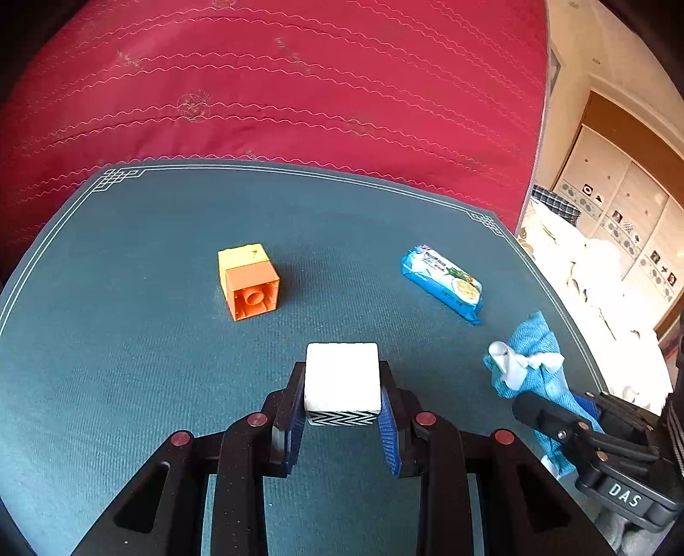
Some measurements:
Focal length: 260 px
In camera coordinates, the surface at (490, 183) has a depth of 0.59 metres.
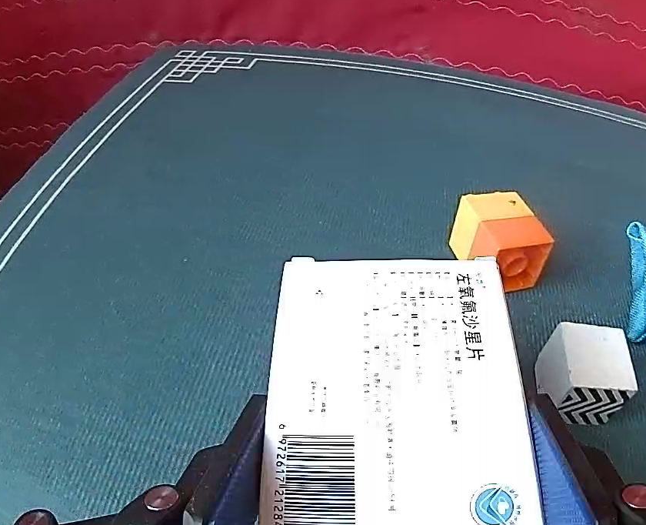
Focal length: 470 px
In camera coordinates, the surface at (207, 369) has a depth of 0.18 metres.
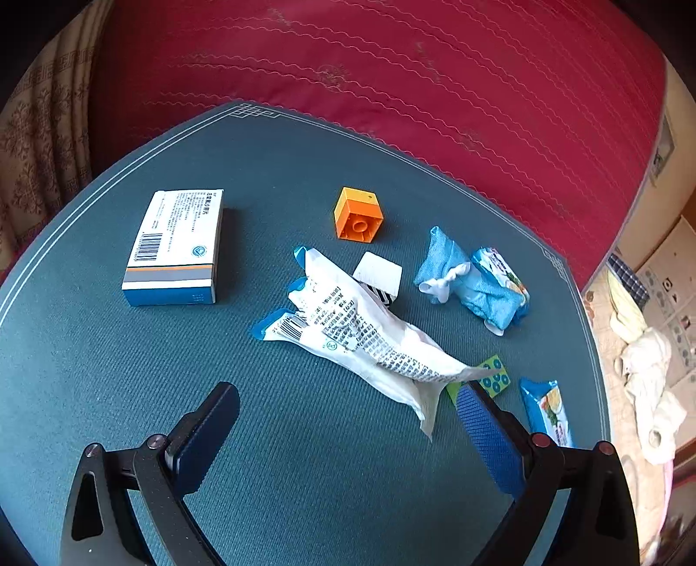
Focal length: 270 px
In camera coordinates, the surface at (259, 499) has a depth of 0.11 metres.
